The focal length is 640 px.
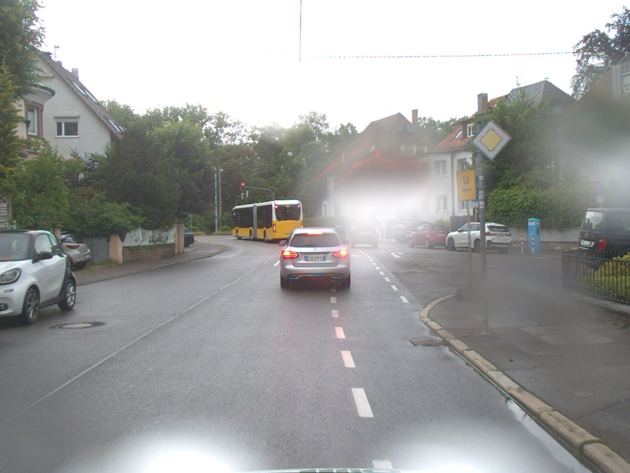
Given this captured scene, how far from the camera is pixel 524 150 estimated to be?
3999 cm

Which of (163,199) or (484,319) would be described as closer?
(484,319)

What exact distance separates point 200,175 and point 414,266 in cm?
1754

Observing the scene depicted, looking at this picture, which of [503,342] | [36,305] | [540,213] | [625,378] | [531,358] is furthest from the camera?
[540,213]

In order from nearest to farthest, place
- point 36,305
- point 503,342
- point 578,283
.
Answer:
point 503,342, point 36,305, point 578,283

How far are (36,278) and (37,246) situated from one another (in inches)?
39.6

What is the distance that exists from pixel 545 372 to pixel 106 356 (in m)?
5.12

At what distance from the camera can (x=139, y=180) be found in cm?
3099

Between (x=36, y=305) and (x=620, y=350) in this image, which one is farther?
(x=36, y=305)

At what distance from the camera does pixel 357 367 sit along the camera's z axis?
7.44 metres

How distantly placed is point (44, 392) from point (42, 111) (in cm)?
3195

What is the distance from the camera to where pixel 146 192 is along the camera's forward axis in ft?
102

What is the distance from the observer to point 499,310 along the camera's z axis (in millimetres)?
11758

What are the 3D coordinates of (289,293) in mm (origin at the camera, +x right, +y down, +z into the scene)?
(-620, 1308, 15236)

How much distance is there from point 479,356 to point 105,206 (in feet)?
80.6

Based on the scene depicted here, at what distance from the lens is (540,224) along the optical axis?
3404 centimetres

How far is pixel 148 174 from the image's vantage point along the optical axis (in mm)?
30711

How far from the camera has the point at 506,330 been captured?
31.4 feet

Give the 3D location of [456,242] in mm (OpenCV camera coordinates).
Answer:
(8165, 321, 36749)

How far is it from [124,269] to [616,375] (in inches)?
911

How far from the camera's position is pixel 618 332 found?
887 cm

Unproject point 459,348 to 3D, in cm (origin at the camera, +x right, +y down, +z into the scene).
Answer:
(194, 143, 854)

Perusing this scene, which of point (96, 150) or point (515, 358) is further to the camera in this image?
point (96, 150)
